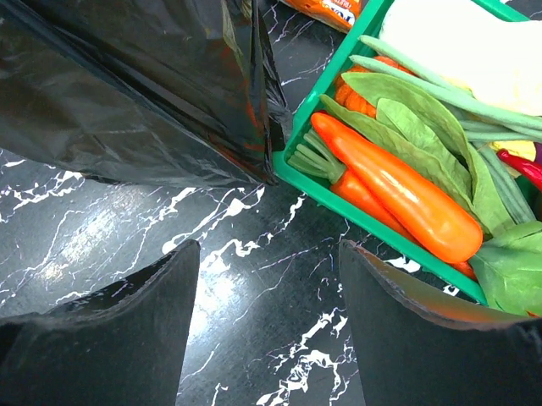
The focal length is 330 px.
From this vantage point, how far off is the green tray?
About 11.0 inches
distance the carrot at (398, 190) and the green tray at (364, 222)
About 1.5 inches
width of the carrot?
About 1.5 inches
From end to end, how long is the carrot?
About 6.8 inches
